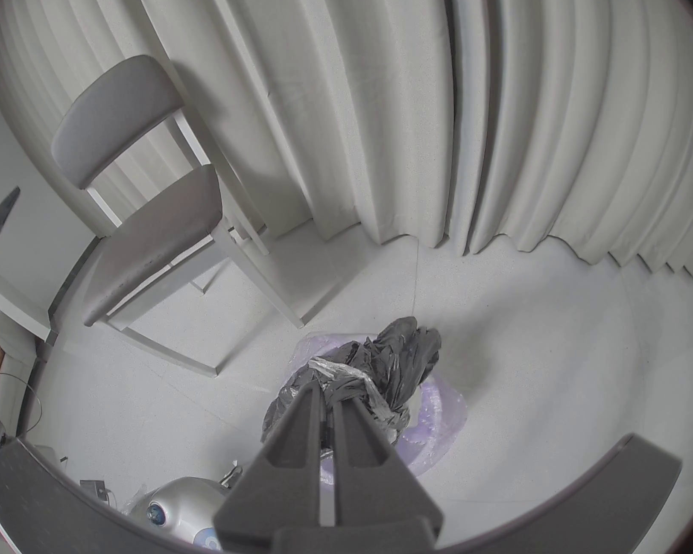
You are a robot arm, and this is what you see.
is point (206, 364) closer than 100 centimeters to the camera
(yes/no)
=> yes
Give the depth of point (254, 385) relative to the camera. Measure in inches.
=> Depth: 22.5 inches.
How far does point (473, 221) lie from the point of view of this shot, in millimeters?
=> Maybe 573 millimeters.
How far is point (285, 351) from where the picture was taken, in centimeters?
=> Approximately 61.7 centimeters.
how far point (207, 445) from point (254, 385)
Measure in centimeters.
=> Roughly 24.3 centimeters in a straight line.
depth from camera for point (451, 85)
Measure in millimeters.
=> Point (451, 85) sits about 322 millimeters away.
